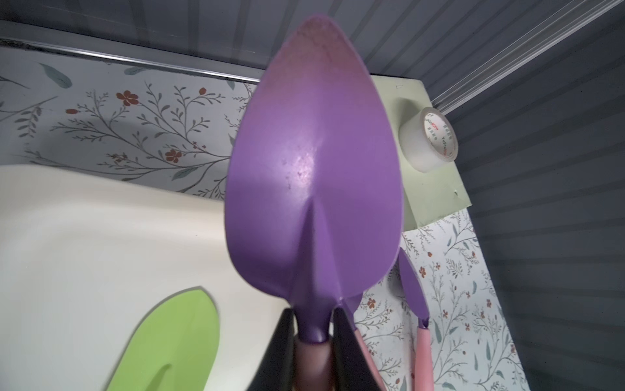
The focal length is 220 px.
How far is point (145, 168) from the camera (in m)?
0.236
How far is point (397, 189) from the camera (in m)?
0.082
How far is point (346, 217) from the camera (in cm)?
8.0
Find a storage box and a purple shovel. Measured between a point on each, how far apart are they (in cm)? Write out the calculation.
Storage box: pixel (101, 244), depth ≈ 20.2 cm
Purple shovel: pixel (314, 169), depth ≈ 7.7 cm
Difference across the image ≈ 20.2 cm
Depth difference = 20.2 − 7.7 = 12.5 cm
Total distance = √(difference across the image² + depth difference²) = √(20.2² + 12.5²) = 23.8 cm
